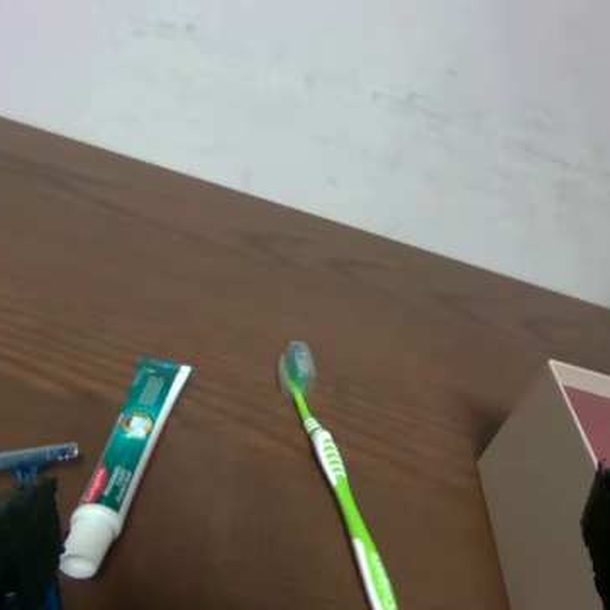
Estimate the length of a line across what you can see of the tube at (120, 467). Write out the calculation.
Actual size ≈ 2.0 cm
Endpoints: (101, 459), (140, 476)
Size in the image = sqrt((140 - 101)^2 + (476 - 459)^2) = 43 px
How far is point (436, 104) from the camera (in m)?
0.549
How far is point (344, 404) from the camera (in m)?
0.374
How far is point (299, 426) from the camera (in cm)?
34.4
